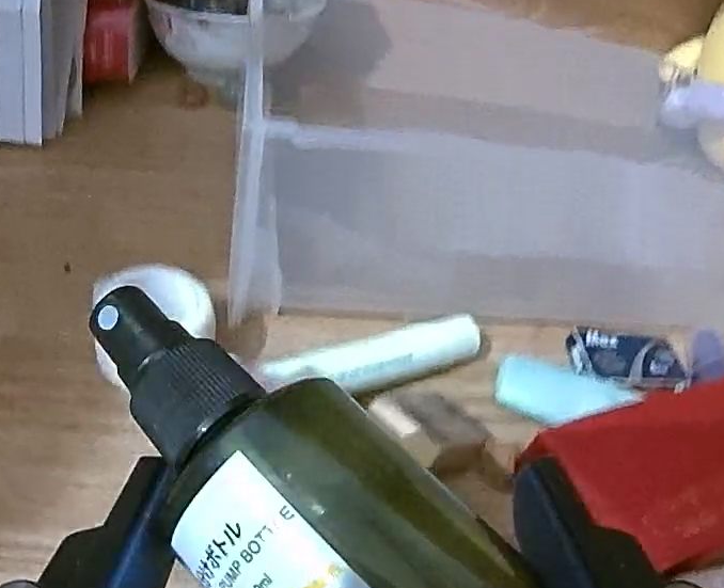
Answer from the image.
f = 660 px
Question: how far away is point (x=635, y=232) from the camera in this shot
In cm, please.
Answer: 22.8

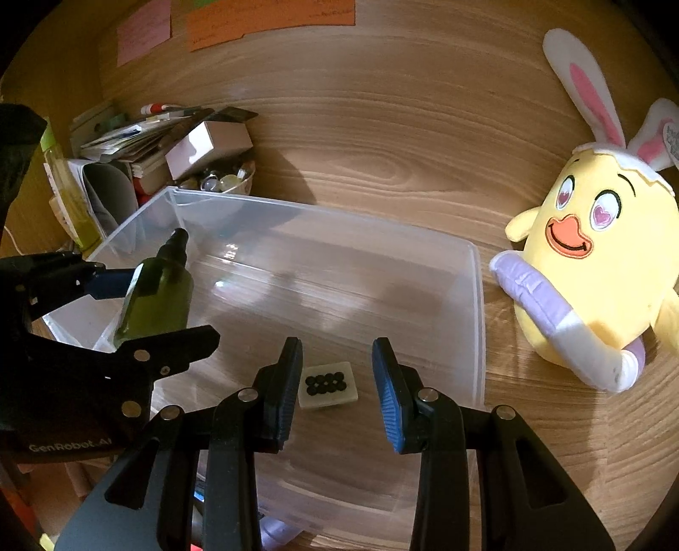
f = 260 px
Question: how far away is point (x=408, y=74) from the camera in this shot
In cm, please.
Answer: 17.1

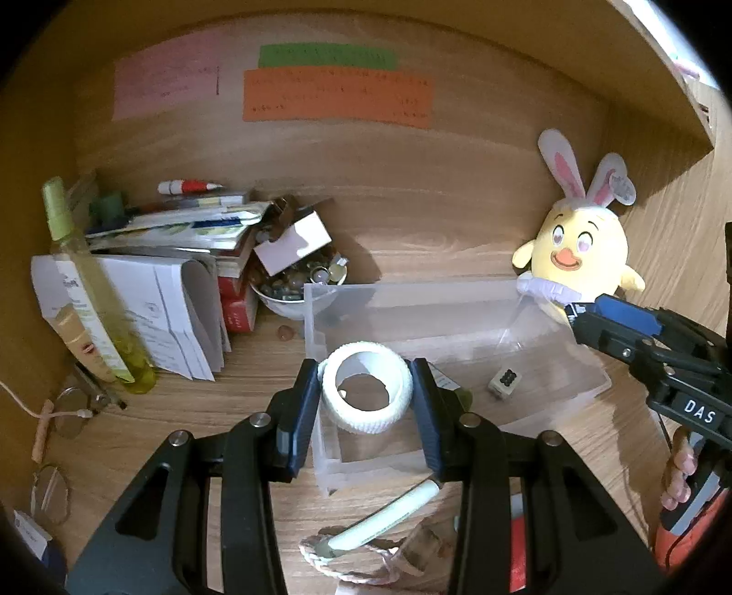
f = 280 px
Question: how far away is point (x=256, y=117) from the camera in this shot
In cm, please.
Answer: 24.4

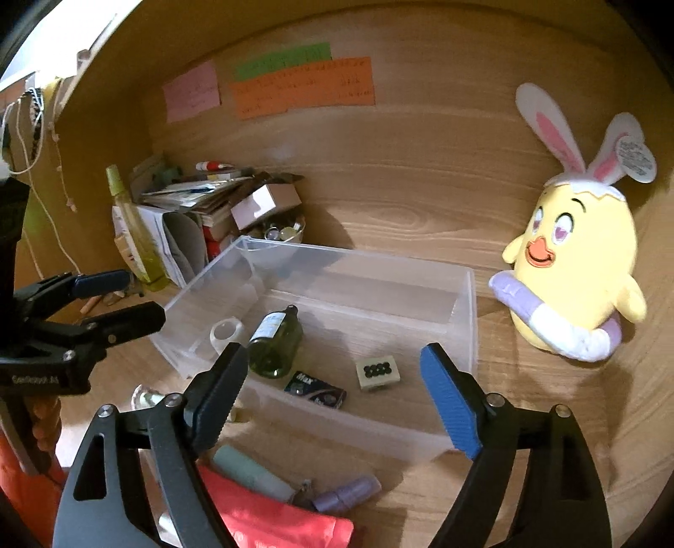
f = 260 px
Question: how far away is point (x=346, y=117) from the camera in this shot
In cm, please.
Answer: 27.9

